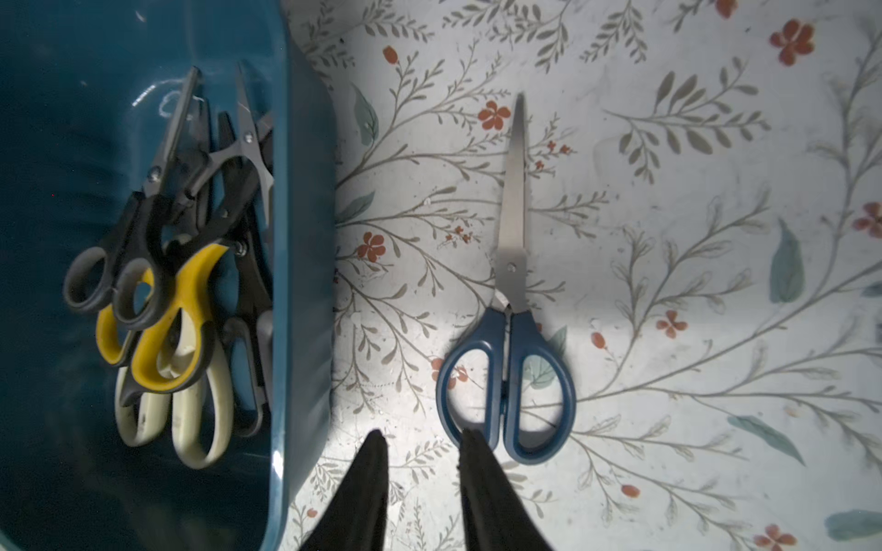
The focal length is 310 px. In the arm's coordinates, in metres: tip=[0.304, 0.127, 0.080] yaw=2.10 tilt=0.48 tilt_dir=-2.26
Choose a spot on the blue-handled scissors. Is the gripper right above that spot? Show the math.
Blue-handled scissors: pixel (510, 267)
Where the gripper would land: (451, 374)
Error right in the picture ≈ 0.029 m
Error up in the picture ≈ 0.051 m
Picture right, in the arm's axes = (cos(yaw), sin(yaw)) = (cos(2.10), sin(2.10)) = (-0.505, 0.863)
Picture up, in the arm's axes = (-sin(yaw), cos(yaw)) = (-0.863, -0.505)
Move = error right × picture right + error up × picture up = 0.029 × (-0.505, 0.863) + 0.051 × (-0.863, -0.505) = (-0.059, -0.001) m
Goal = tip + move = (0.304, 0.127) + (-0.059, -0.001) = (0.245, 0.126) m
Length of the move = √((-0.059)² + (-0.001)²) = 0.059 m
Lined up (within 0.02 m)? 0.059 ≥ 0.02, so no
